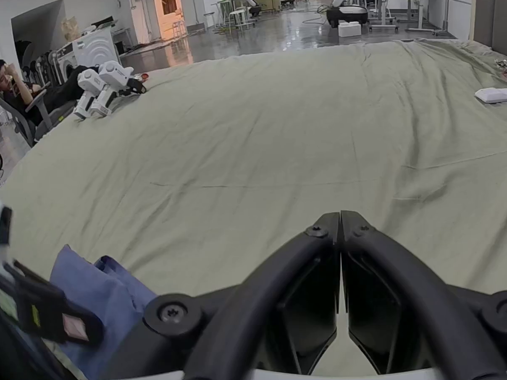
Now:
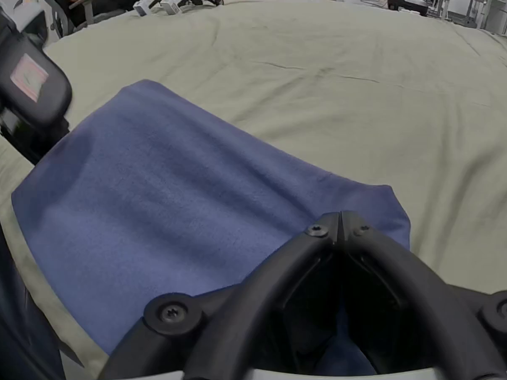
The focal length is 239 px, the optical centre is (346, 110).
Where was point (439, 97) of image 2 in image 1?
[278, 190]
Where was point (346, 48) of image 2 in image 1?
[218, 142]
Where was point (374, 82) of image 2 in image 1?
[223, 188]
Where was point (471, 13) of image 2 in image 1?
[413, 5]
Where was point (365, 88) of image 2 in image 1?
[212, 198]
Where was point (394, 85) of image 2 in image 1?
[239, 185]
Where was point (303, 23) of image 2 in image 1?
[196, 110]
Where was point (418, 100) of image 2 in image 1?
[254, 201]
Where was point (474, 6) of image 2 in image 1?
out of view
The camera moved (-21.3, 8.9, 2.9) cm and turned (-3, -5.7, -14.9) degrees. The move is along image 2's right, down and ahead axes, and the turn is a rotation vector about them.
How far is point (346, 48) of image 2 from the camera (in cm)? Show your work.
In image 1: (218, 142)
Lens distortion: too large to triangulate
Depth by eye ≈ 41.9 cm
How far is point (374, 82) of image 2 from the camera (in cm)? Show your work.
In image 1: (223, 188)
Lens distortion: too large to triangulate
Depth by eye ≈ 31.3 cm
